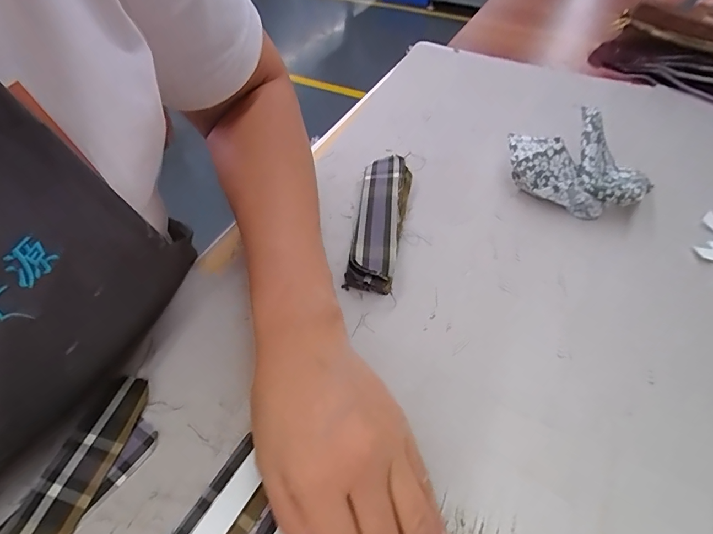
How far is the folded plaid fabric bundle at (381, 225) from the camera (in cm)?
36.9
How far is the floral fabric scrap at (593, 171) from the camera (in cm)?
41.2
